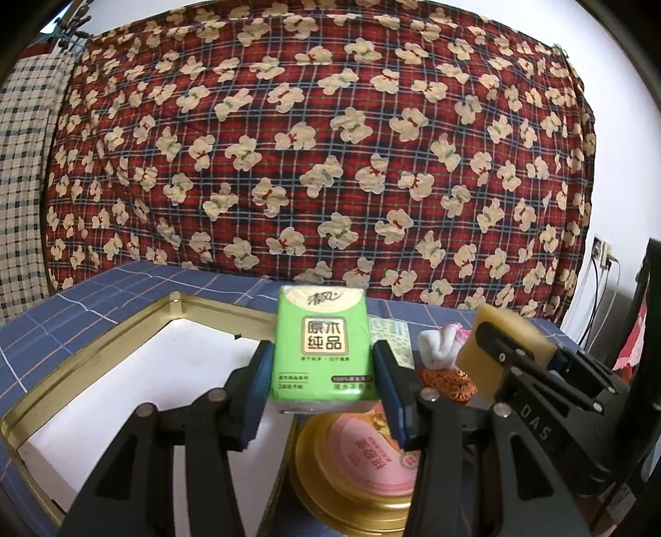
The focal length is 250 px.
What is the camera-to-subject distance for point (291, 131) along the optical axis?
40.8cm

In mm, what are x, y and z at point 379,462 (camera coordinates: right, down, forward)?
(32, 105, 117)

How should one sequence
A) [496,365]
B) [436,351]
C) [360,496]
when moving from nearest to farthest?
[360,496]
[496,365]
[436,351]

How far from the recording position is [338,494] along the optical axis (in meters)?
0.098

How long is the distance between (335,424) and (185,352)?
19.2cm

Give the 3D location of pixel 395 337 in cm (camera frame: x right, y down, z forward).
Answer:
(7.8, 5.9, 26.0)

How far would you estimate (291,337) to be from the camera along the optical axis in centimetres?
11.8

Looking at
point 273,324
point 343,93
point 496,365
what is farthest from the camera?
point 343,93

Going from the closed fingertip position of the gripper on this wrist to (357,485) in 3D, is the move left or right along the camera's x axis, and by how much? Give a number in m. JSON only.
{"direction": "right", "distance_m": 0.018}

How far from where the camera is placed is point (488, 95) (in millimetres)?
346

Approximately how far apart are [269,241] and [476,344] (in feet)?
1.363

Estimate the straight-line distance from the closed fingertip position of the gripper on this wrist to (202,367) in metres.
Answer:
0.169

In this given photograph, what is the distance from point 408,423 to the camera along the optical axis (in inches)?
2.64

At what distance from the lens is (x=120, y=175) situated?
432 millimetres

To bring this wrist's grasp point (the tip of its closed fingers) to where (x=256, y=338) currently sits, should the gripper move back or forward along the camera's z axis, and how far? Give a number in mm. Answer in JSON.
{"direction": "forward", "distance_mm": 164}

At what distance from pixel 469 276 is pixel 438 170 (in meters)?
0.251

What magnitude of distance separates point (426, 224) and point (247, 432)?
0.493 m

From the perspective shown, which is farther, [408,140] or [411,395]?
[408,140]

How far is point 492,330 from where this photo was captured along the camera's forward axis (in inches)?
5.55

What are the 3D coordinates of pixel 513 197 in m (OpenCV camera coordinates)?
(0.443, -0.198, 0.440)

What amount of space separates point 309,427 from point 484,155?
578 mm

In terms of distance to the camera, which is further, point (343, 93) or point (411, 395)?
point (343, 93)

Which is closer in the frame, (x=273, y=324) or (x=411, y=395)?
(x=411, y=395)

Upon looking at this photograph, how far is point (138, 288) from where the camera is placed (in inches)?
15.12

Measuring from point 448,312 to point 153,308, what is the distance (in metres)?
0.535

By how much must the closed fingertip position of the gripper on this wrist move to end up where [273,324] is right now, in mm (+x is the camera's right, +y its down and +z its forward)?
(-57, 13, 154)

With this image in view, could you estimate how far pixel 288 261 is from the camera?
0.505 meters
